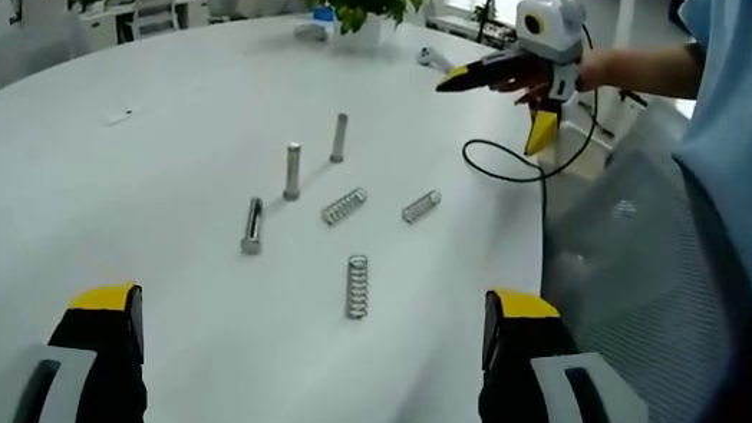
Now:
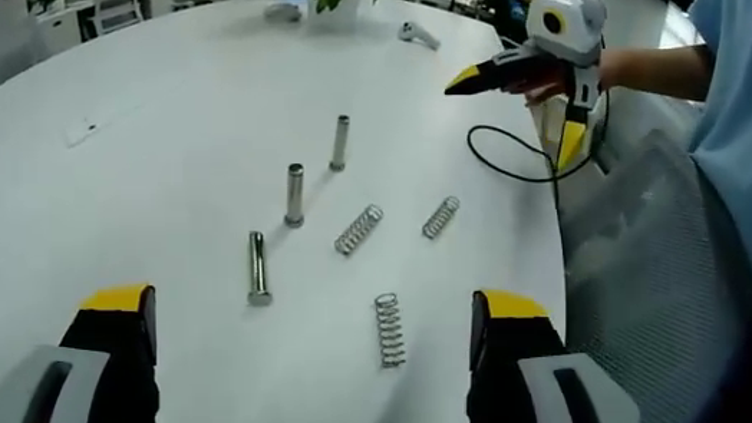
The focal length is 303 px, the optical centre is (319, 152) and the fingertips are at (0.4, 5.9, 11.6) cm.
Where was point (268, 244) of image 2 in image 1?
[266, 209]
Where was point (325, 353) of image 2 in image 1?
[298, 298]
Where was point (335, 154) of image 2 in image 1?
[334, 148]
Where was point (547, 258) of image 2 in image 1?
[526, 249]
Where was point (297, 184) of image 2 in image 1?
[295, 162]
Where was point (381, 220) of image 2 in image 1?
[365, 201]
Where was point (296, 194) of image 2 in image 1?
[294, 172]
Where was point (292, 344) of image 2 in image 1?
[271, 287]
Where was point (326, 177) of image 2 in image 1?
[325, 166]
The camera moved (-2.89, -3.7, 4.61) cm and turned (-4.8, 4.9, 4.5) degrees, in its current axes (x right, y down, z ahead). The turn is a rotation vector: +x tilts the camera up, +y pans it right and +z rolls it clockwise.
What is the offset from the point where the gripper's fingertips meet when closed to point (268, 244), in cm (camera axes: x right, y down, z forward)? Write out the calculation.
Match in image 1: (266, 209)
Lens distortion: small
With the camera's turn undone = (266, 209) rotated by (4.8, -4.9, -4.5) degrees = (243, 189)
Parallax in y = 189 - 244 = -55 px
Pixels from centre = 189 - 152 = 37 px
Depth = (focal length · move down - pixels from centre · move ahead) / parallax = (303 · (-3.7) - 37 · 4.61) / (-55) = (-1121.1 - 170.57) / (-55) = -1291.67 / (-55) = 23.5 cm
Right of the camera ≈ -4.2 cm
Down from the camera ≈ 7.4 cm
From the fingertips = (right, down, depth) - fingertips = (-4.2, 7.4, 23.5) - (0.4, 5.9, 11.6) = (-4.6, 1.5, 11.9) cm
If I closed now, would that point be between the fingertips? no
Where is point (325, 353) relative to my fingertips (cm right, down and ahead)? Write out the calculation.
Match in image 1: (298, 298)
Lens distortion: too large to triangulate
Estimated depth ≈ 16.0 cm
Right of the camera ≈ 0.3 cm
Down from the camera ≈ 12.6 cm
From the fingertips = (right, down, depth) - fingertips = (0.3, 12.6, 16.0) - (0.4, 5.9, 11.6) = (-0.1, 6.7, 4.4) cm
If I closed now, would that point be between the fingertips? no
